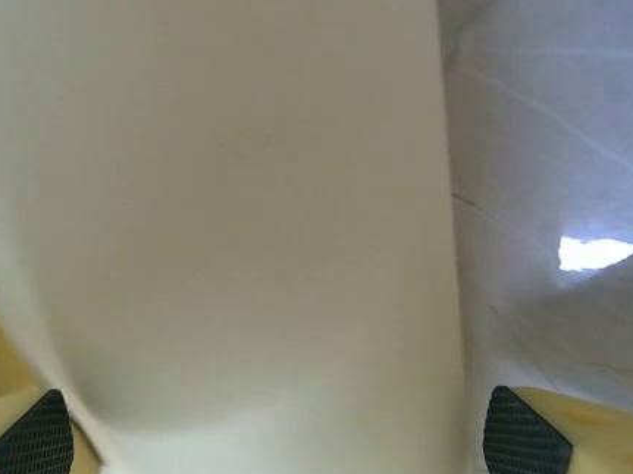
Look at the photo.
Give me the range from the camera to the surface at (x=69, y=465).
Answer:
approximately 9.3 cm
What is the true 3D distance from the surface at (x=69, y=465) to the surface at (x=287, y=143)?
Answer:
approximately 6.3 cm
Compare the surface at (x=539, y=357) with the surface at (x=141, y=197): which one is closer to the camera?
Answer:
the surface at (x=141, y=197)
